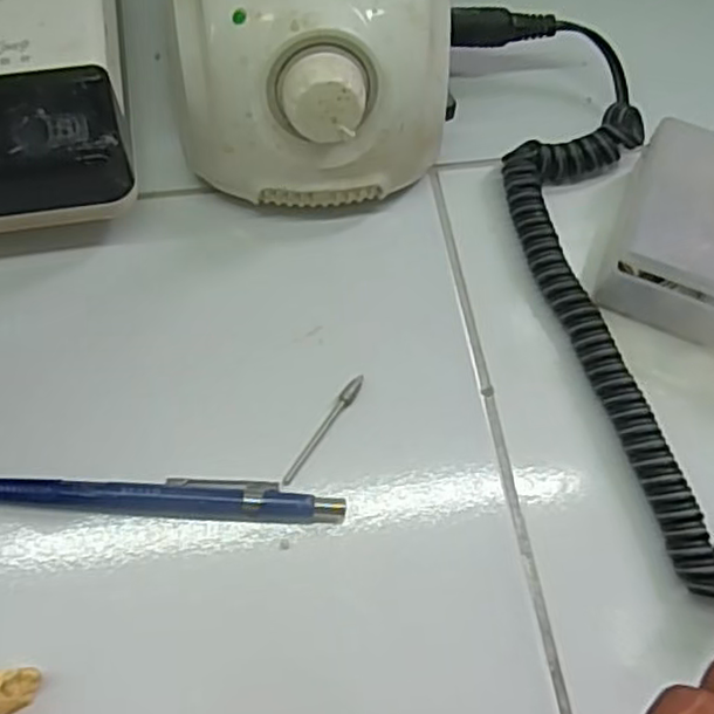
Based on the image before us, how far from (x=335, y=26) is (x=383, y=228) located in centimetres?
8.2

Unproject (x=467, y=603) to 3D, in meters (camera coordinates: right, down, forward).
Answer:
(0.034, 0.077, 0.254)

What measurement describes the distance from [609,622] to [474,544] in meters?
0.046

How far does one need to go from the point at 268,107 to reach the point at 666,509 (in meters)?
0.188

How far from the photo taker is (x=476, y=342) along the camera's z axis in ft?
0.947

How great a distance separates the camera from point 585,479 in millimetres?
271

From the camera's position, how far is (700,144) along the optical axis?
29.1cm

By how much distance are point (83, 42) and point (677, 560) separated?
0.253 metres

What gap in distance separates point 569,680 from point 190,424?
0.161 metres

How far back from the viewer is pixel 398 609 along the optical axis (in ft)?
0.826

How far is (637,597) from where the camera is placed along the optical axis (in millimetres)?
258

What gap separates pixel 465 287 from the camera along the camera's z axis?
0.296 m

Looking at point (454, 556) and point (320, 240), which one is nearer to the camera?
point (454, 556)

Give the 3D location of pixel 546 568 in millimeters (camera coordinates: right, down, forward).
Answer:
(60, 67, 261)

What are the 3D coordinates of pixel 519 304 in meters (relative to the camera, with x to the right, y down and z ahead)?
(0.060, -0.020, 0.292)

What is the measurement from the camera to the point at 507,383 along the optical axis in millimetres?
283

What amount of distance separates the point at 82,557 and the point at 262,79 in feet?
0.549

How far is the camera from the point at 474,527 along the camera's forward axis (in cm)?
26.3

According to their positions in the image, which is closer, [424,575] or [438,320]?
[424,575]

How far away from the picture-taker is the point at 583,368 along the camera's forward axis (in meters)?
0.282

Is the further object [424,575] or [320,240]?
[320,240]
